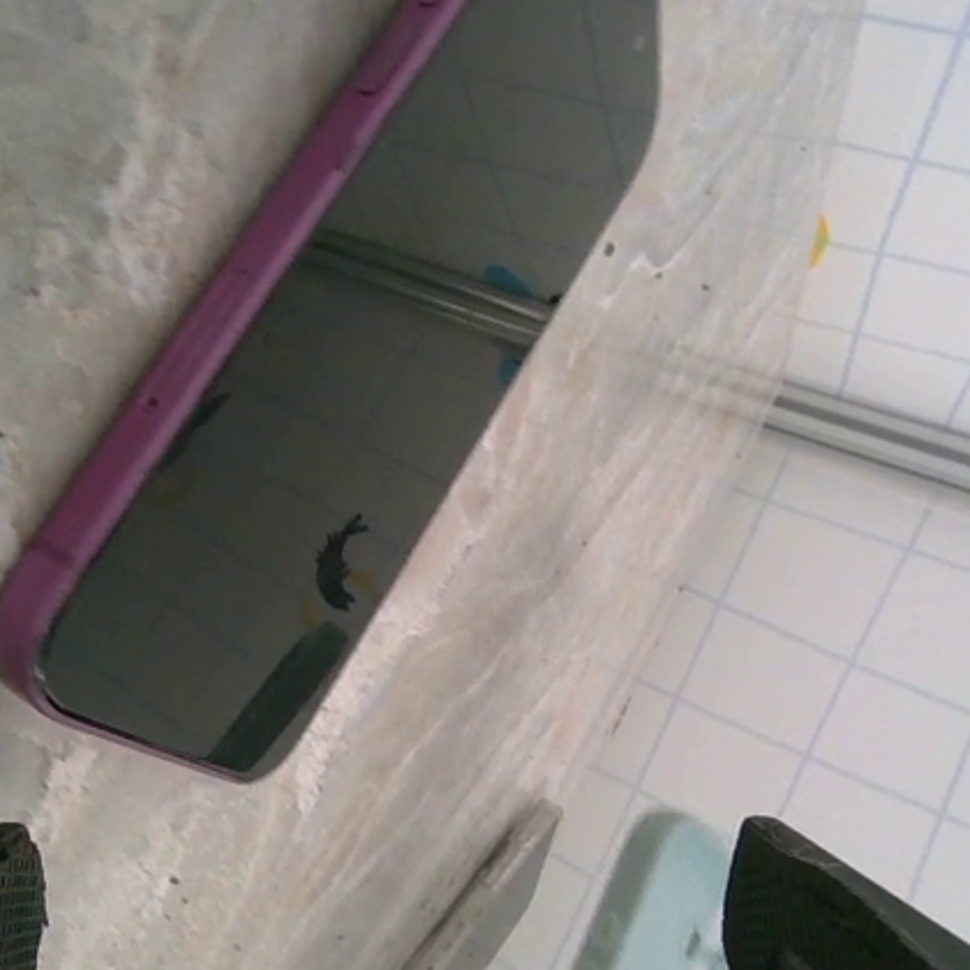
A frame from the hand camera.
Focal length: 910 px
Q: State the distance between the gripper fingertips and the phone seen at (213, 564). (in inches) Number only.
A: 1.7
